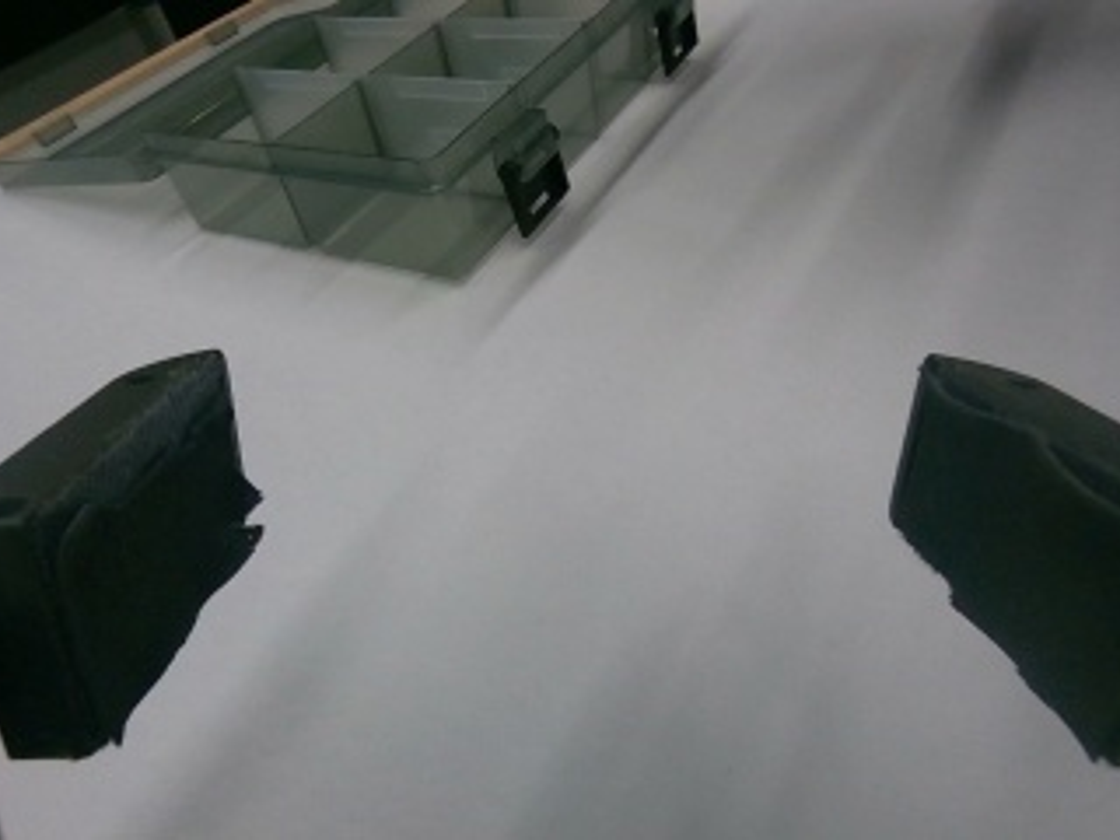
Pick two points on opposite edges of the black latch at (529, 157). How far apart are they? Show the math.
True span: about 3.1 cm
Endpoints: (518, 122), (548, 212)
Span in the image = sqrt((548 - 518)^2 + (212 - 122)^2) = 95 px
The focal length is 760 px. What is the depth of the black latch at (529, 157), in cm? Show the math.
Depth = focal length * true span / span in the image = 760 * 3.1 / 95 = 24.8 cm
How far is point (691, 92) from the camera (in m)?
0.30
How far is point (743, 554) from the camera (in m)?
0.15
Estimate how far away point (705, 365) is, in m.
0.20
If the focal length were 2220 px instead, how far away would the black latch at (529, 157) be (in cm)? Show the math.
Depth = focal length * true span / span in the image = 2220 * 3.1 / 95 = 72.4 cm
